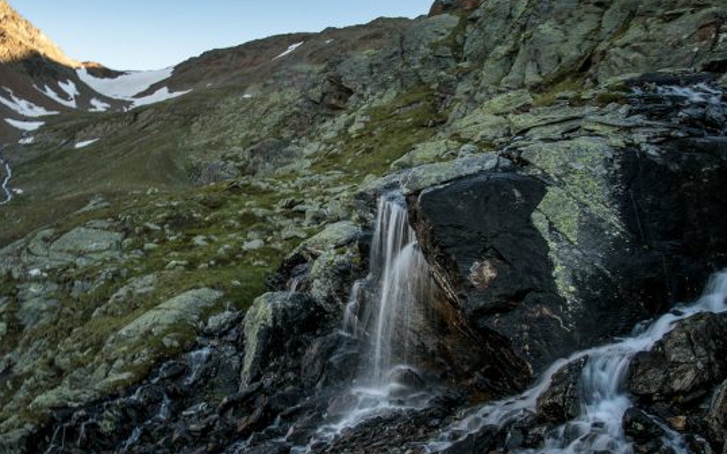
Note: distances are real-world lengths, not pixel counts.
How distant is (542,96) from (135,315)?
34329mm

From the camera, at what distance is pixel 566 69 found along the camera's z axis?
53.1 metres

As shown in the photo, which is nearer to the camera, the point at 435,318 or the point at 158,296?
the point at 435,318

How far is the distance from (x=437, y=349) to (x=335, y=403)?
426 cm

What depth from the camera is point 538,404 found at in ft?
53.2

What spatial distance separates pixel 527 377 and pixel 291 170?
54.4 m

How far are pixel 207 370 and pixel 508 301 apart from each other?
47.8 ft

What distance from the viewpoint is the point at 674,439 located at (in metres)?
13.7

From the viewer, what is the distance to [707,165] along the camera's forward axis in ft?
66.2

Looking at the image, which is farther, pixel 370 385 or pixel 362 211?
pixel 362 211

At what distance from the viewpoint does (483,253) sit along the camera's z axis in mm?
18779

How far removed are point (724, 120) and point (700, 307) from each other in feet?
30.4

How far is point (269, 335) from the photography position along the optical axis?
2490 cm

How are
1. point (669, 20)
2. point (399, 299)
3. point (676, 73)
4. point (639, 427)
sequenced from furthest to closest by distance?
point (669, 20), point (676, 73), point (399, 299), point (639, 427)

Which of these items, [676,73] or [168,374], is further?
[676,73]

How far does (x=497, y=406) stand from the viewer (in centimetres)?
1752

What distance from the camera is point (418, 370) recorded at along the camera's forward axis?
70.2 ft

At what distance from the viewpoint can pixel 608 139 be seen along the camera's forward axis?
21238 millimetres

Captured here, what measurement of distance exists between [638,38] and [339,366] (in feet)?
123

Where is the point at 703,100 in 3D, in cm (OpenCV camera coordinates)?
(1411, -522, 2583)

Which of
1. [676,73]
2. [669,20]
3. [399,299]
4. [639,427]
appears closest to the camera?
[639,427]

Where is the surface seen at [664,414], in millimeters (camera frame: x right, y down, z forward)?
(7263, 4569, 14512)

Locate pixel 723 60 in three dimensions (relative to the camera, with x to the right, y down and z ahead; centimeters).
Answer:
(1900, -879, 3304)
